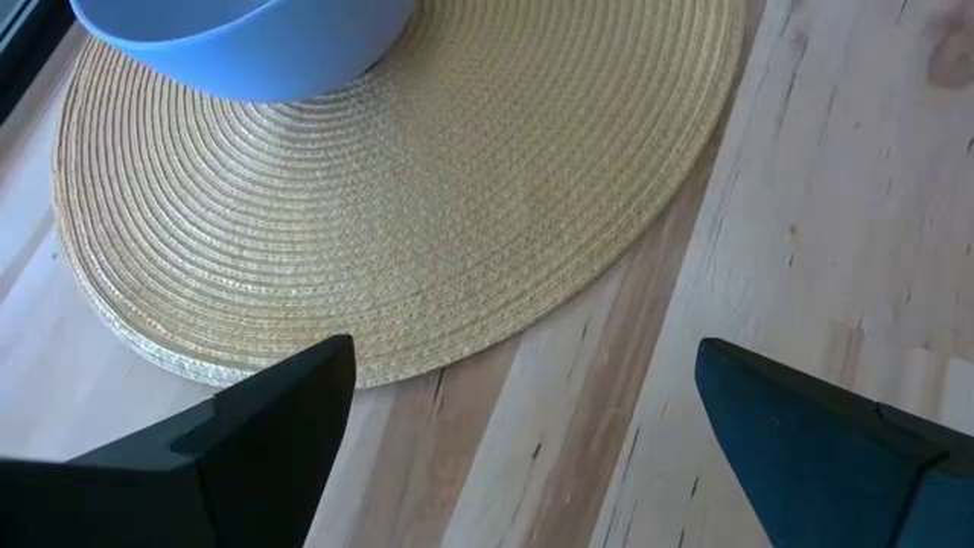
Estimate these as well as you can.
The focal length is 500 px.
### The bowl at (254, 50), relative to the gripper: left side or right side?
Left

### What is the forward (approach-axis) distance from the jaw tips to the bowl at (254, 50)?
9 centimeters

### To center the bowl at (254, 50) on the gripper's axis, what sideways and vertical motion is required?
9 centimeters to the left, 7 centimeters up

